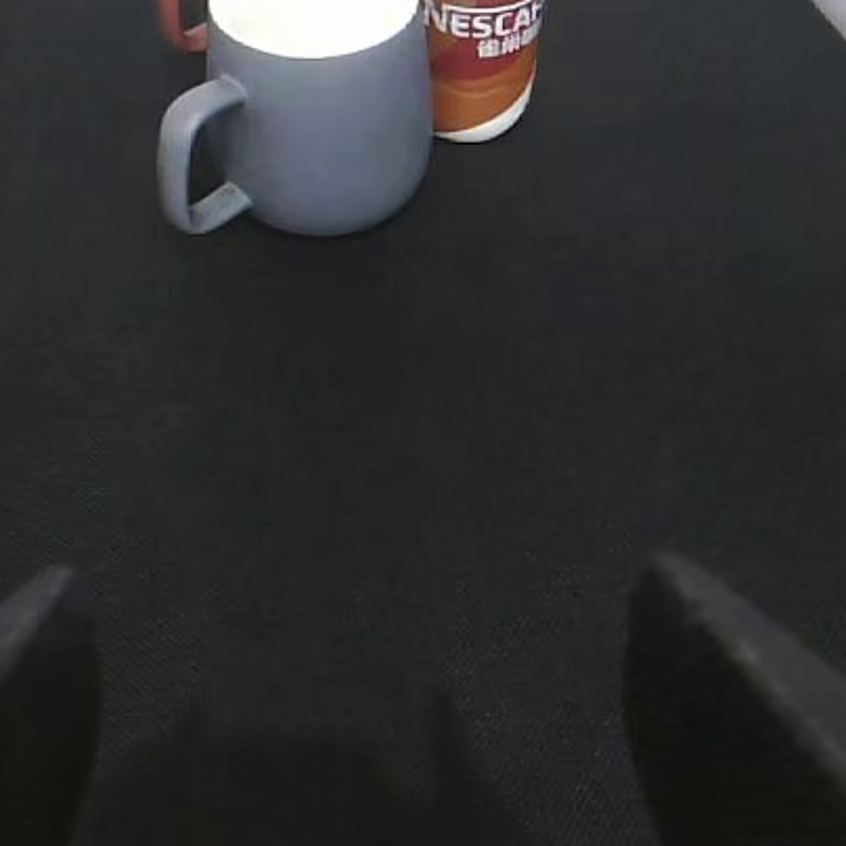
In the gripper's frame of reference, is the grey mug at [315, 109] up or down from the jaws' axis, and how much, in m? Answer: Up 0.027 m
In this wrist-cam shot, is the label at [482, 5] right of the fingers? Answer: Yes
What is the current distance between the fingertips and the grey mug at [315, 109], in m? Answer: 0.261 m
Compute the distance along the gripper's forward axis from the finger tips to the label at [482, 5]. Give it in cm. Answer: 31.0 cm
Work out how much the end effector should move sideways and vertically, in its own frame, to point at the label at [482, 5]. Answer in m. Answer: Right 0.049 m, then up 0.057 m
